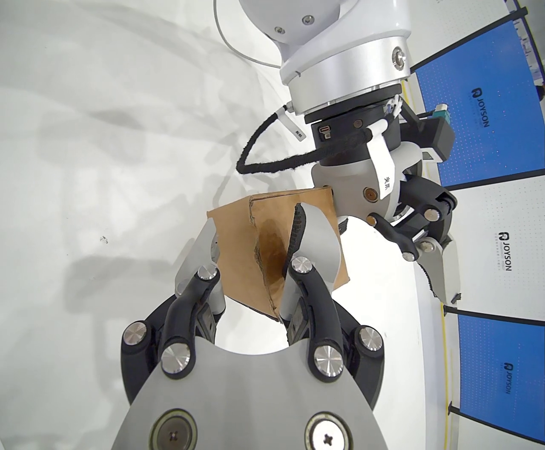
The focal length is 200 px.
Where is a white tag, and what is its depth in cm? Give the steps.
Pixel: (381, 158)
Opposite edges: (375, 122), (387, 195)
Span in the image = √((387 − 375)² + (195 − 122)²) = 74 px
Actual span ≈ 3.7 cm
Distance = focal length × actual span / span in the image = 200 × 3.7 / 74 = 10.0 cm
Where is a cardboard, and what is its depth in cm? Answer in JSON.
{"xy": [254, 227], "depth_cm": 12.2}
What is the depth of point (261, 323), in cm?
20.8
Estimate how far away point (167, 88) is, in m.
0.18
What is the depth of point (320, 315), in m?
0.07
